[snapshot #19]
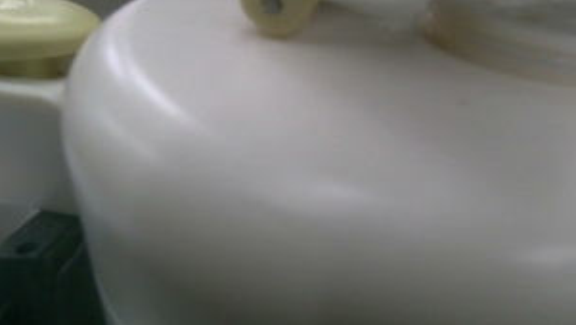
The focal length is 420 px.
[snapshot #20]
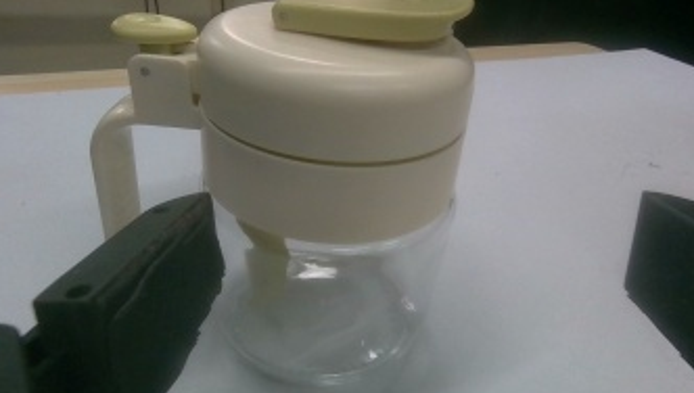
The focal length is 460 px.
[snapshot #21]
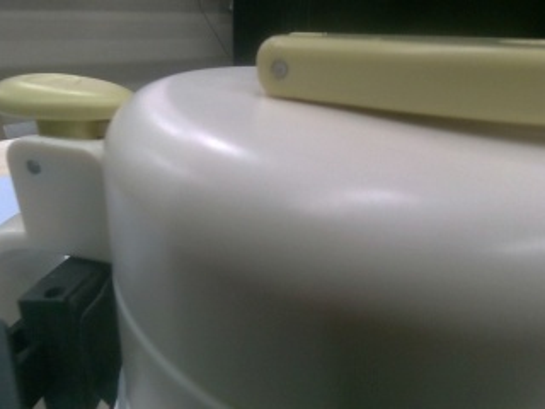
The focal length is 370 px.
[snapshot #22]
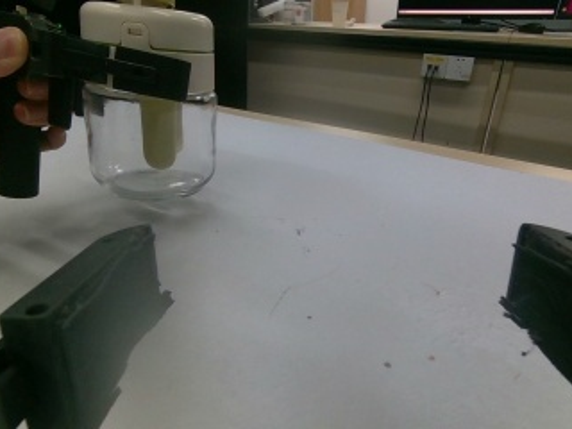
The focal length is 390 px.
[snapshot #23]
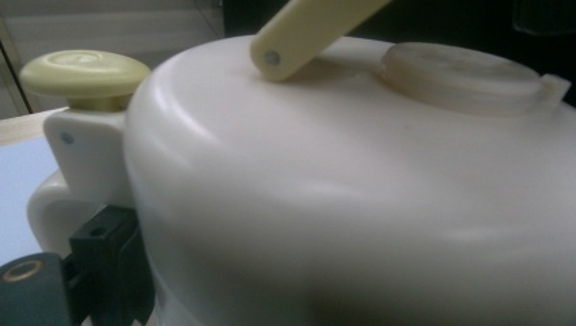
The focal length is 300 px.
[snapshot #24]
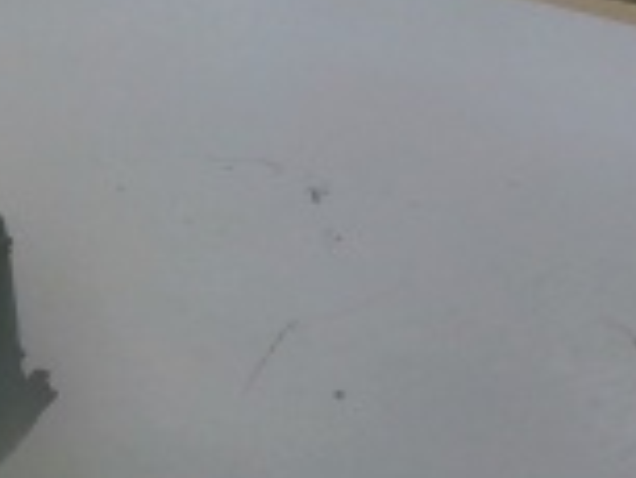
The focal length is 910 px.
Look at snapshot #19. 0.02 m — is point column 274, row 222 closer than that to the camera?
No.
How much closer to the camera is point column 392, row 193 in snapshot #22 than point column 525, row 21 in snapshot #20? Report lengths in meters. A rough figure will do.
0.96
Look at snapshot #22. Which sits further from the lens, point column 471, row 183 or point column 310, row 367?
point column 471, row 183
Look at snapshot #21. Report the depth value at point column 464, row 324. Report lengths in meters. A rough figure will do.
0.04
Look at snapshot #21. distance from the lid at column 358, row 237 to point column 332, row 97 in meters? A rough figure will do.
0.03
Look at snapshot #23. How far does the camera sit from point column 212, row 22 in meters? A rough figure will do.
1.41
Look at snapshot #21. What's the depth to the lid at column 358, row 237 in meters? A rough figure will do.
0.04
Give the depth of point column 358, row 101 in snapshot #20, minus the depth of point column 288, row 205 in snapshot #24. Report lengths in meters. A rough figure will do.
-0.16
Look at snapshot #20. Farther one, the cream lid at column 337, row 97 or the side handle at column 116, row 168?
side handle
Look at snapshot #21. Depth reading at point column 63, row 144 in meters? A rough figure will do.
0.07
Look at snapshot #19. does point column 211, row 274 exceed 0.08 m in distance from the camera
No.
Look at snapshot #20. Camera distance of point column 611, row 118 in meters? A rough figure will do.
0.40
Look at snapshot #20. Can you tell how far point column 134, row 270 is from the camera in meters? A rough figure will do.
0.07
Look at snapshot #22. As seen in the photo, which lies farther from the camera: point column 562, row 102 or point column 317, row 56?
point column 317, row 56
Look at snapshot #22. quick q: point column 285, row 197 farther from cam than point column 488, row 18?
No.
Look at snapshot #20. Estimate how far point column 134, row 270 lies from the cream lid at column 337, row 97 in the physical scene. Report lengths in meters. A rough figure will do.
0.06
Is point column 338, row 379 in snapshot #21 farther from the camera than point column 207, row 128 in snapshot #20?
No.
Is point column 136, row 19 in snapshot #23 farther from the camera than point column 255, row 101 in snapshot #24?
Yes.
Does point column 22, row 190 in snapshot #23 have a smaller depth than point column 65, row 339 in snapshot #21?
No.
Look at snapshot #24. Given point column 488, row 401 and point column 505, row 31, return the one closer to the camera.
point column 488, row 401
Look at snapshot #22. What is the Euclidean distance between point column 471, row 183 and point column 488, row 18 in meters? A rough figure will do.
1.33
